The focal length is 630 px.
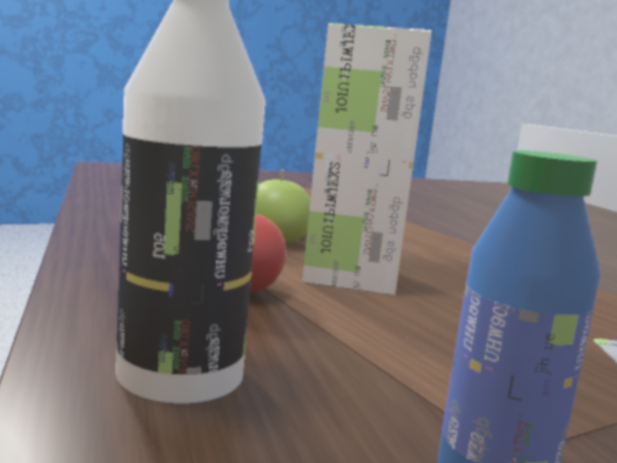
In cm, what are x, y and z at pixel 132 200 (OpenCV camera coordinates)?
(-8.3, -1.5, 28.9)

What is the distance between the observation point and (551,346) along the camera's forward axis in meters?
0.239

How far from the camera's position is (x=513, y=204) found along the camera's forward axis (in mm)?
245

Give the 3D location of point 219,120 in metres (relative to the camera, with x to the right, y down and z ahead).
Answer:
(-0.040, -0.050, 0.277)

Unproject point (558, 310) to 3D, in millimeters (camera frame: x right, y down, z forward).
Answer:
(91, 29, 236)

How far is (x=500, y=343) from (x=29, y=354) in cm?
24.5

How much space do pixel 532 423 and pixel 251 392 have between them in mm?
139

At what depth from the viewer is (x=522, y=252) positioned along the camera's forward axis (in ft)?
0.778

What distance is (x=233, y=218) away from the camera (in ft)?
0.964

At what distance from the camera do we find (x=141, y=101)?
0.908ft

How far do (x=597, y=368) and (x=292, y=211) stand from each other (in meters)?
0.286

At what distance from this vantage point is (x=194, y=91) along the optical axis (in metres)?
0.271

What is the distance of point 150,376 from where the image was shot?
0.990 ft

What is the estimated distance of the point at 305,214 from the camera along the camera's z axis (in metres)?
0.595

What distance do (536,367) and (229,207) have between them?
5.73 inches

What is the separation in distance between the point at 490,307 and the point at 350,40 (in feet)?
0.918

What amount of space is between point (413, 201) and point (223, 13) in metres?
0.694

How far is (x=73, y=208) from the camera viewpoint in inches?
27.02
